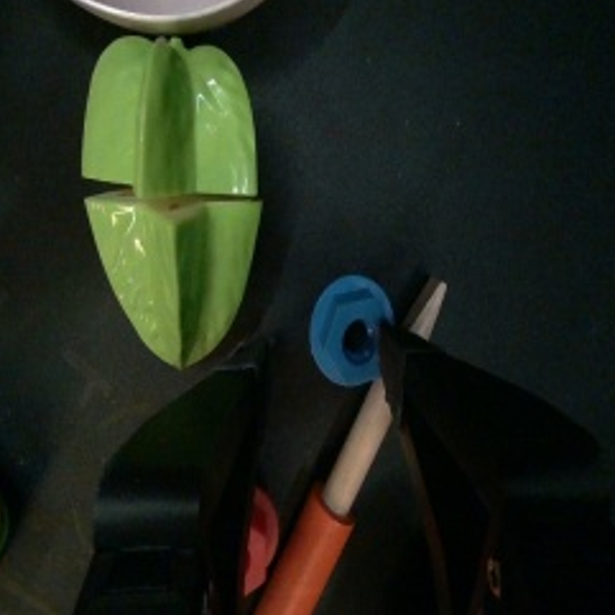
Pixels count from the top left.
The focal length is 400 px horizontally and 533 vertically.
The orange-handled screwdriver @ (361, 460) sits 15 centimetres from the camera.
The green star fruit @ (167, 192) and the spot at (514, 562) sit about 10 centimetres from each other.
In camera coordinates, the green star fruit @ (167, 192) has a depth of 10 centimetres.
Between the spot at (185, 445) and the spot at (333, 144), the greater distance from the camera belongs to the spot at (333, 144).
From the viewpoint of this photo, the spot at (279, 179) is 15 centimetres away.
